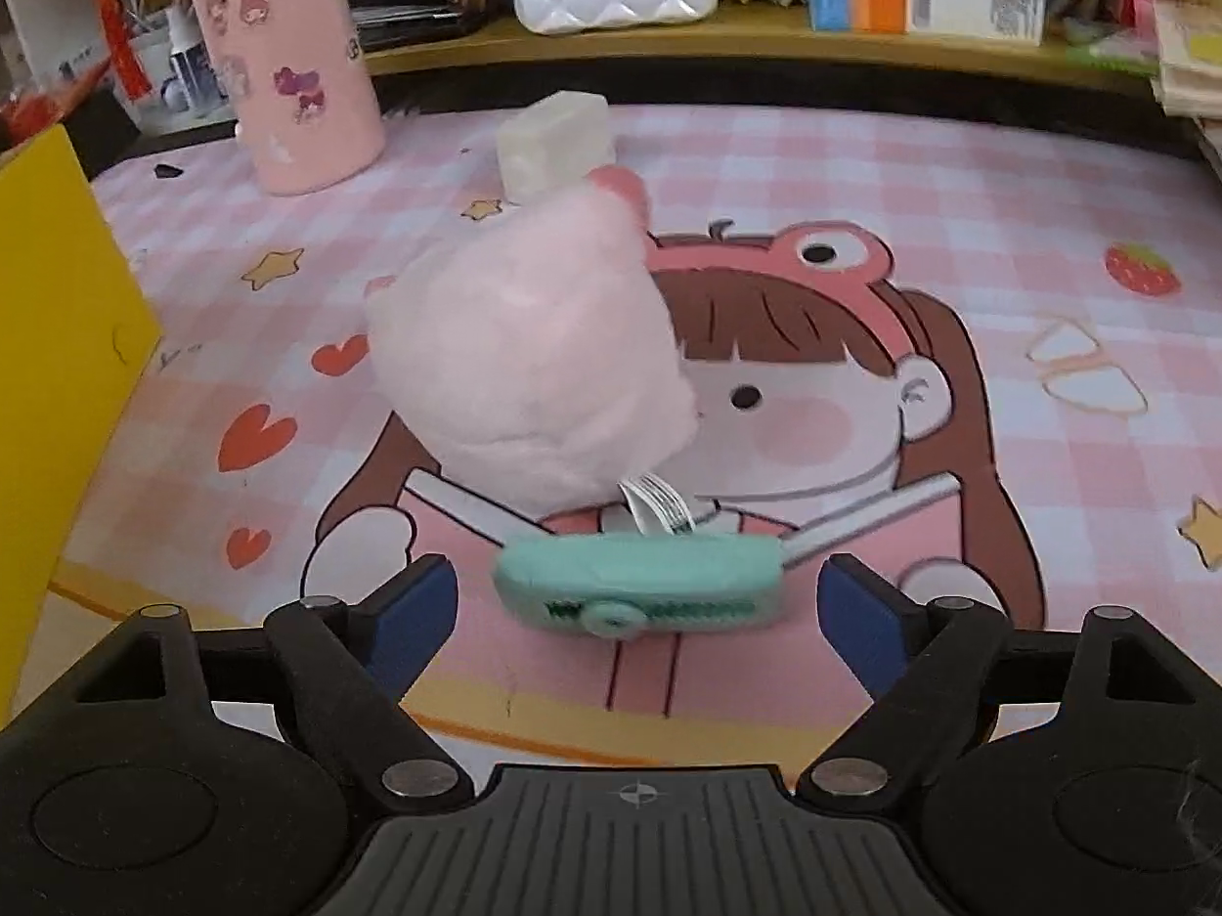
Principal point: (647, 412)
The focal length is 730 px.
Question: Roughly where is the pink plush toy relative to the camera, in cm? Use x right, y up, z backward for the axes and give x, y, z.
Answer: (-2.3, 0.8, -15.6)

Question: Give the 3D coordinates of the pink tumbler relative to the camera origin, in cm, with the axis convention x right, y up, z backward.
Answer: (-18.8, 20.4, -30.7)

